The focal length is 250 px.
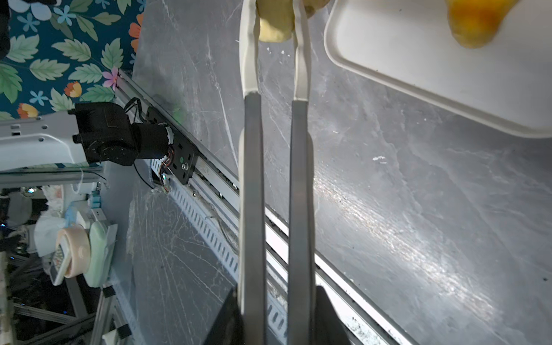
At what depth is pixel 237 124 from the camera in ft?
1.24

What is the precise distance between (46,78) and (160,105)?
0.30 m

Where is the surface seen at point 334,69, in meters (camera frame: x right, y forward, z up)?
(0.066, 0.275, 0.110)

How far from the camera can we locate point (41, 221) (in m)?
0.76

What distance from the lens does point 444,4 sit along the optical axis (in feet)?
0.68

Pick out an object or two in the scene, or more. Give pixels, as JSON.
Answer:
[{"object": "pale pastry", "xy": [274, 0]}]

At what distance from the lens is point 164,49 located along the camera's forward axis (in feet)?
1.67

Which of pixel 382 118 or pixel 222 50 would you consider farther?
pixel 222 50

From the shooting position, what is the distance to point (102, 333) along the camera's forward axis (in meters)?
0.73

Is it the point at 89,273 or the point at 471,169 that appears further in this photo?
the point at 89,273

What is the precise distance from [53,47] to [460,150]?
788 mm

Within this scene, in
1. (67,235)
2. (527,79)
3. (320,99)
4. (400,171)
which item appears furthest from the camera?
(67,235)

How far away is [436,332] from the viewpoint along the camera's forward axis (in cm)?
23.1

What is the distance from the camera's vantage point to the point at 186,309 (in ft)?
1.56

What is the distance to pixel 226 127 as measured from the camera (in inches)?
15.58

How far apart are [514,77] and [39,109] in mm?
858

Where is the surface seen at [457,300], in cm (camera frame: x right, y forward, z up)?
(15.5, 21.9, -10.2)

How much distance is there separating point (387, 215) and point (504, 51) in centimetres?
15.6
